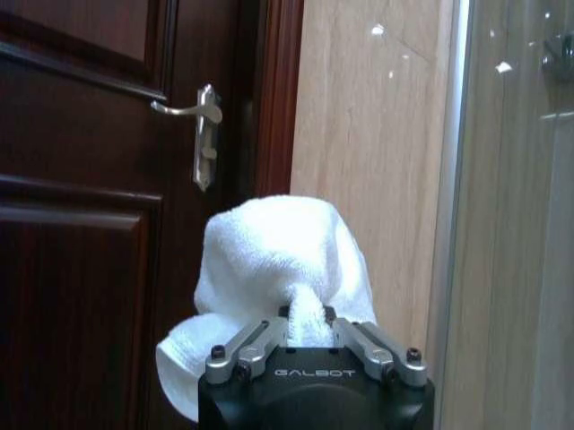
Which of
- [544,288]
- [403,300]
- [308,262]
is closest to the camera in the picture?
[308,262]

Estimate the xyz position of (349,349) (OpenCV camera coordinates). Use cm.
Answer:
(3.4, 5.5, 16.3)

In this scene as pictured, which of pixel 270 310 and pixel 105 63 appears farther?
pixel 105 63

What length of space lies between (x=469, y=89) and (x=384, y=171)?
1.099 feet

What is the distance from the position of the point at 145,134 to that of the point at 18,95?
0.16m

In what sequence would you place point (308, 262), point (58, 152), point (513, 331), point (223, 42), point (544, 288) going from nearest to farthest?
point (308, 262) → point (58, 152) → point (223, 42) → point (513, 331) → point (544, 288)

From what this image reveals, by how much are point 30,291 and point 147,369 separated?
0.20 meters

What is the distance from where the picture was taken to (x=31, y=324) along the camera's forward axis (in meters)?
0.44

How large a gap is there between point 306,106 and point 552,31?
49.50 inches

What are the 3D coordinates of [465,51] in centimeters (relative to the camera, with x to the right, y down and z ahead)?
(47.4, -33.7, 77.9)

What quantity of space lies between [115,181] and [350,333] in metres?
0.46

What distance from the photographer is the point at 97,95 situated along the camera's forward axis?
0.46 m

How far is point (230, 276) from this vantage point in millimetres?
211

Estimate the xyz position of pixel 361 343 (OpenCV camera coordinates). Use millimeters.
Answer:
(38, 49, 153)

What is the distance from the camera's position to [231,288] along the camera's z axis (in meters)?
0.21

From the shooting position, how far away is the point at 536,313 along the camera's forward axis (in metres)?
1.23

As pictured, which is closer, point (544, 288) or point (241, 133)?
point (241, 133)

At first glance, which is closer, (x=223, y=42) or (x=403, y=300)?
(x=223, y=42)

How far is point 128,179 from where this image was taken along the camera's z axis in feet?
1.62

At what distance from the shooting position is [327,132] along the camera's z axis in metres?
0.58

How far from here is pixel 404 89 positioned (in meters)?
0.70

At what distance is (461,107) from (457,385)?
55.8cm

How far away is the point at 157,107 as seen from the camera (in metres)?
0.50
